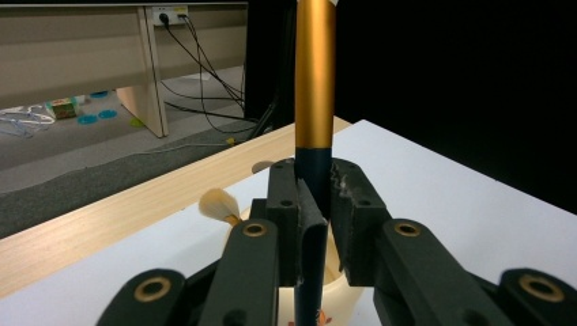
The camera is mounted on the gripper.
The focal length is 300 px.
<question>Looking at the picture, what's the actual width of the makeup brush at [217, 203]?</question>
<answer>1.0 inches or so.</answer>
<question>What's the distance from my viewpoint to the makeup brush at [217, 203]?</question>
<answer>About 7.1 inches.</answer>
